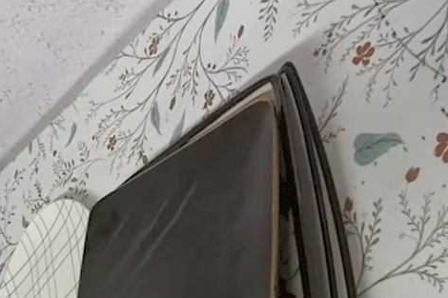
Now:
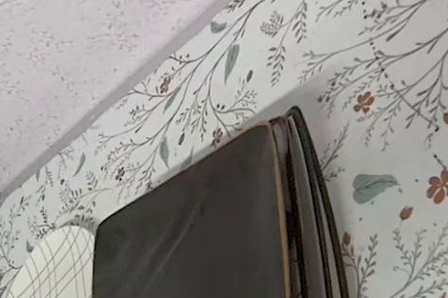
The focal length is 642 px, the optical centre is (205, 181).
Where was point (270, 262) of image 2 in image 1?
[264, 235]
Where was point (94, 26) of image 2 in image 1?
out of view
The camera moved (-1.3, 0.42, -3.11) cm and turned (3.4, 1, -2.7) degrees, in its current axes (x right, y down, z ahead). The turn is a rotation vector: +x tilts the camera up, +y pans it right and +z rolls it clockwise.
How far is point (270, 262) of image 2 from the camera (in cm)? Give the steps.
Match in image 1: (264, 235)
Lens distortion: small, but non-square pixels can throw off triangulation
Depth by eye ≈ 35.5 cm
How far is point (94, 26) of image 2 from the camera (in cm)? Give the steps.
Match in image 1: out of view, so can't triangulate
Depth by eye ≈ 64.6 cm
